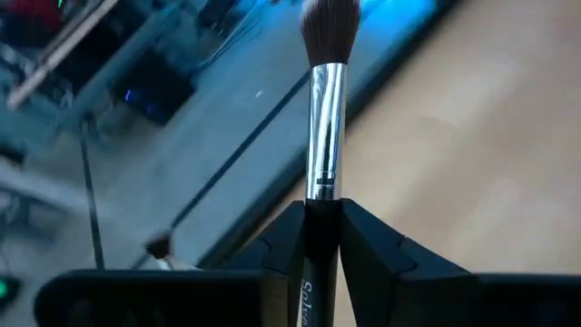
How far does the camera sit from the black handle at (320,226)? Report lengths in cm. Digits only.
9

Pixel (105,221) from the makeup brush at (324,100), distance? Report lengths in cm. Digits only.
263

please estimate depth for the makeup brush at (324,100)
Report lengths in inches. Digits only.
4

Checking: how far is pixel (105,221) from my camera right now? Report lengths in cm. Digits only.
225

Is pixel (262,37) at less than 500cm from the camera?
Yes

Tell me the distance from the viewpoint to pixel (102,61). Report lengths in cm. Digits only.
237

